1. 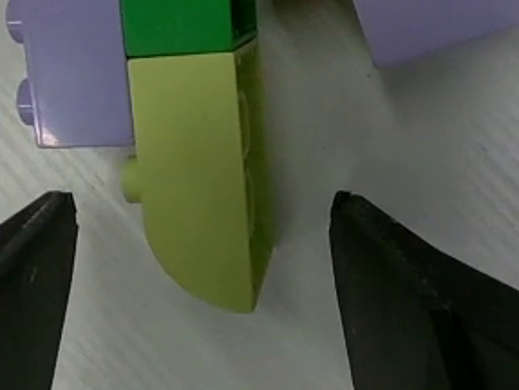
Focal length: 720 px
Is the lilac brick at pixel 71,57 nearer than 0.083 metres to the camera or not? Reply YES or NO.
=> NO
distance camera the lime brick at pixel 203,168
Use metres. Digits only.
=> 0.124
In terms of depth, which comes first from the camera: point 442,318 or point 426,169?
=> point 442,318
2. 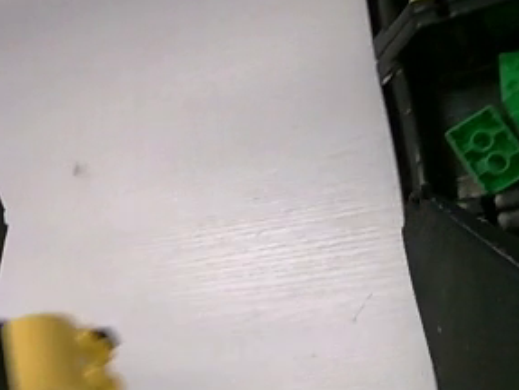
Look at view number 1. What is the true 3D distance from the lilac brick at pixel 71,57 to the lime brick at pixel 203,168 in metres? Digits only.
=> 0.030
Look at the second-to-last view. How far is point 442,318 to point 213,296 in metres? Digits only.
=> 0.055
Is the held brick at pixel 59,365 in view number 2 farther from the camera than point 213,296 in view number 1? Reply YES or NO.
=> YES
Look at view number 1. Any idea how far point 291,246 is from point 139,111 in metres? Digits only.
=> 0.054
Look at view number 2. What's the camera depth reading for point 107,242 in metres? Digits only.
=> 0.573
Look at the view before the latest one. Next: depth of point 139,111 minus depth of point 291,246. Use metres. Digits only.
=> -0.039
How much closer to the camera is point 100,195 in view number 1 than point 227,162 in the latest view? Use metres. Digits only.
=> 0.375
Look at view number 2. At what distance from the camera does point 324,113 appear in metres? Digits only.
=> 0.509
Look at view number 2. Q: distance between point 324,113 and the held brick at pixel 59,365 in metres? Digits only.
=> 0.304
